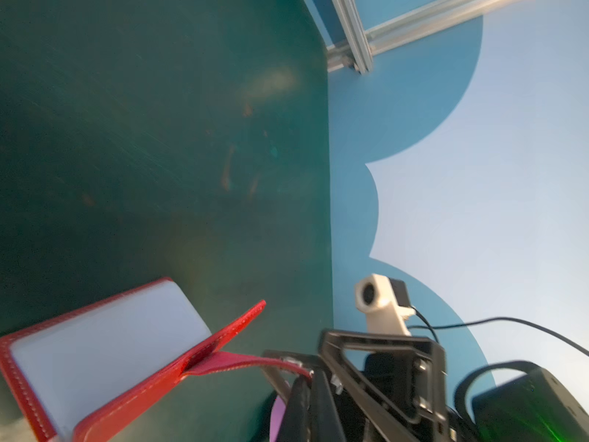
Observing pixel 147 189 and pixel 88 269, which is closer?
pixel 88 269

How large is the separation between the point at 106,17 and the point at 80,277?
17.5cm

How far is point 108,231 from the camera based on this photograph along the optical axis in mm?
184

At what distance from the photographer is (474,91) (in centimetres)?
46.4

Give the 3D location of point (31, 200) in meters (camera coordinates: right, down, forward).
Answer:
(-0.152, -0.011, 0.152)

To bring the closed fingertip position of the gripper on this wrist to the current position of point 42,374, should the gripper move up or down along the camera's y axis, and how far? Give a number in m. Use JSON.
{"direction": "down", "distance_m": 0.019}

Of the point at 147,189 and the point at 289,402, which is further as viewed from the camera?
the point at 147,189

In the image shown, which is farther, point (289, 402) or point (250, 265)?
point (250, 265)

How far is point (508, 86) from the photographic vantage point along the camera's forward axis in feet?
1.44

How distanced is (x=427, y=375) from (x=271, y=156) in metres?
0.31

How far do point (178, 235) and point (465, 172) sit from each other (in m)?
0.51

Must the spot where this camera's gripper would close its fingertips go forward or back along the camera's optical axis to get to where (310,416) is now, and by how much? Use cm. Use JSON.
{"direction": "back", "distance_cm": 2.2}

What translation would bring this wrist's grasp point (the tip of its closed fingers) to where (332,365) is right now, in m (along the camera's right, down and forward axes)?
(0.016, 0.022, 0.043)

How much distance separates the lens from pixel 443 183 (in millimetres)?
484

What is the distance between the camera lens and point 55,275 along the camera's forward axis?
0.16 metres

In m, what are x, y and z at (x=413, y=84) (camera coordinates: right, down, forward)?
(0.250, -0.265, 0.515)

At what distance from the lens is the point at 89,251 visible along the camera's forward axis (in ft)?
0.57

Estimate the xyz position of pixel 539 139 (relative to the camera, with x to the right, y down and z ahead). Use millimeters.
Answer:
(429, -133, 414)

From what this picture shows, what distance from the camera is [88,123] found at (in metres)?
0.18

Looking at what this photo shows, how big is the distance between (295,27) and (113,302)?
1.563ft

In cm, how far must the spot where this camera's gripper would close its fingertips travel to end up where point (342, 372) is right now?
5.3

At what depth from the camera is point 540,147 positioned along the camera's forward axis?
413mm

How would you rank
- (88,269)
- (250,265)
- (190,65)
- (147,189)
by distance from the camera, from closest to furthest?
(88,269), (147,189), (190,65), (250,265)

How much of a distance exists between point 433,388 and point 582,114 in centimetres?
53.2

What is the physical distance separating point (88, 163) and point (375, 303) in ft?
0.81

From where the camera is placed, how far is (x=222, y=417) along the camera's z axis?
0.856 ft

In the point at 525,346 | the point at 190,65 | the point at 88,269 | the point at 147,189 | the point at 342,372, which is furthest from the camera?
the point at 525,346
